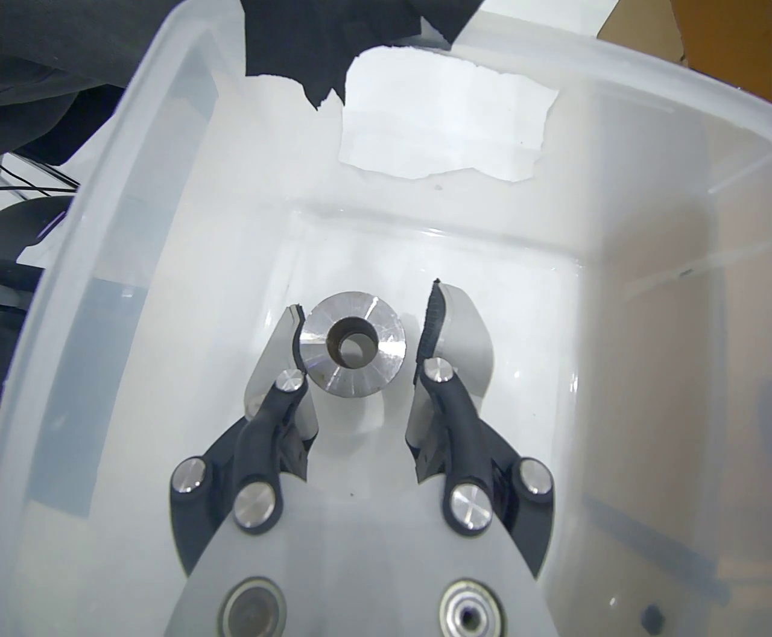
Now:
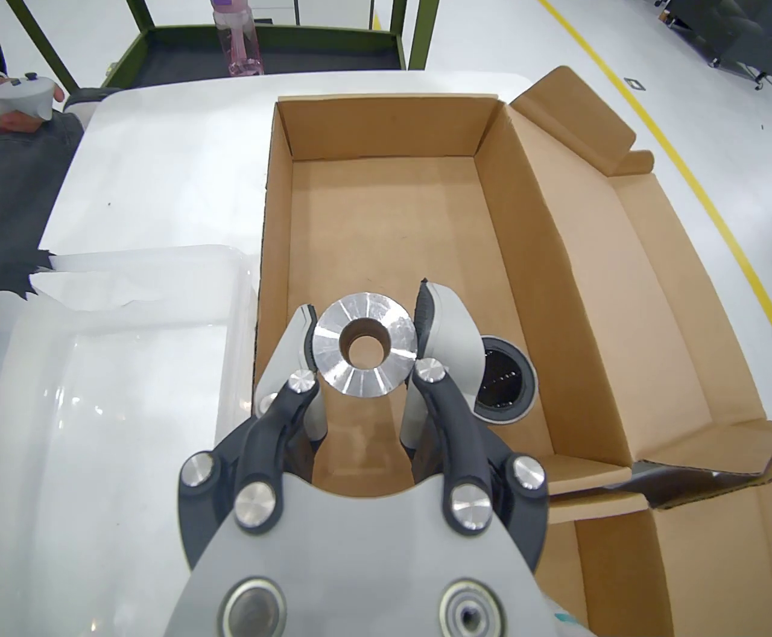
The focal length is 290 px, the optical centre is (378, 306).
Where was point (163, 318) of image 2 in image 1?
[454, 212]
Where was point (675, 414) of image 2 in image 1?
out of view
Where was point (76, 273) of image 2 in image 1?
[485, 73]
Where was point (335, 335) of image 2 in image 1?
moved
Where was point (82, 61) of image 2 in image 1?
out of view
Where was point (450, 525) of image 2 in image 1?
on the gripper
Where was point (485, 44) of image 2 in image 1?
out of view
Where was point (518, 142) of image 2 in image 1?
out of view
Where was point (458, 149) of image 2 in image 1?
out of view
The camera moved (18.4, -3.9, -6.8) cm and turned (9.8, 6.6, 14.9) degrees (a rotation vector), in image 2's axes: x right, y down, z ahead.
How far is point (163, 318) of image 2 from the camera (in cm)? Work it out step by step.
Match in image 1: (454, 212)
Lens distortion: small
Corrected for the turn = (454, 212) rotated by (-9.8, -6.6, -14.9) degrees = (398, 254)
Parallax in x = 398 - 163 = 235 px
Pixels from centre = 398 - 378 = 20 px
Depth = (focal length * move right - pixels from centre * move ahead) / parallax = (290 * 18.4 - 20 * (-6.8)) / 235 = (5336 - (-136)) / 235 = 5472 / 235 = 23.3 cm
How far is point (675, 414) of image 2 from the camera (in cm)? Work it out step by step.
Match in image 1: out of view, so can't triangulate
Depth by eye: about 19.8 cm
